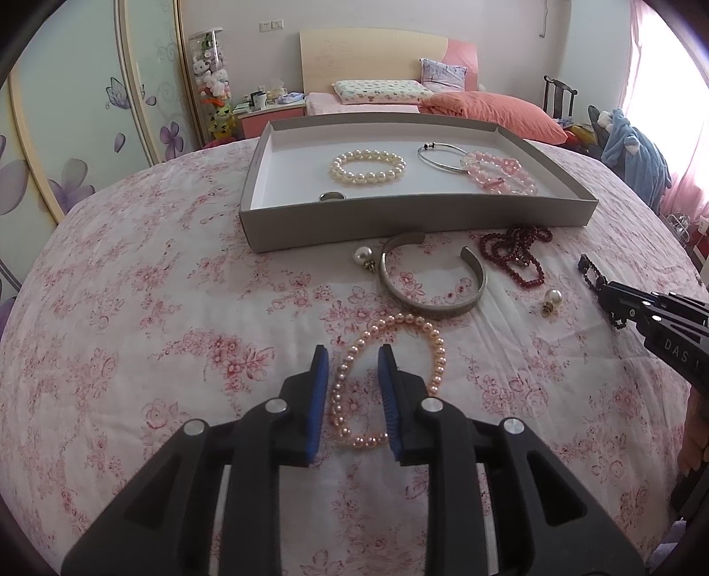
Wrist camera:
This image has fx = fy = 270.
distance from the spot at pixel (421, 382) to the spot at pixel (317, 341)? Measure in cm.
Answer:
~6.0 cm
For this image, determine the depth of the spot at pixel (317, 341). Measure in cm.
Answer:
~13.5 cm
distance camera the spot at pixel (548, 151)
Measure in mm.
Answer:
~356 mm
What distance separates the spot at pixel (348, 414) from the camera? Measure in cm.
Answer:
~11.2 cm
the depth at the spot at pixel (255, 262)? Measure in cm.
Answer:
~17.0 cm
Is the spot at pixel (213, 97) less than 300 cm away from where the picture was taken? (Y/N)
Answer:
Y
